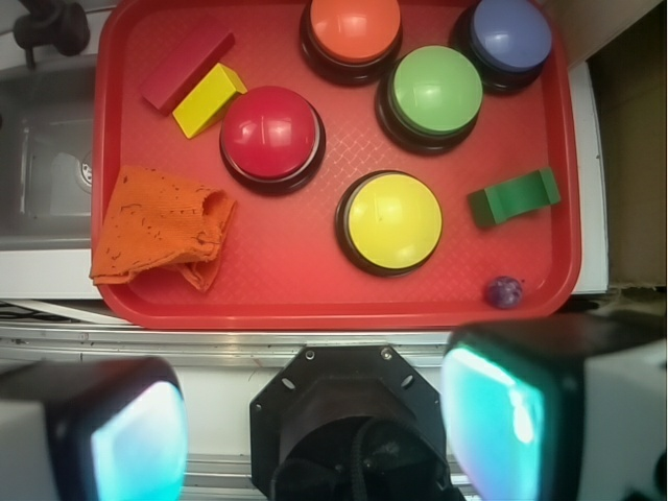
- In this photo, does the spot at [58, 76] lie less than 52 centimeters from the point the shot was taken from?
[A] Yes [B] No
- A
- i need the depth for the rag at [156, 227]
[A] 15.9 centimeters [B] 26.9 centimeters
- B
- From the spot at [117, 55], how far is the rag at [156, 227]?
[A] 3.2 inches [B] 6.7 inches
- B
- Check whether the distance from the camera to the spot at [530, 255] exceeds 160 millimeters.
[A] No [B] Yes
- B
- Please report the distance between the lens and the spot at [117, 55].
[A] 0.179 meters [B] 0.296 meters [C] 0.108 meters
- B
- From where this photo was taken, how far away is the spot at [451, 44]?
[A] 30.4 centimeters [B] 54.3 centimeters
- A
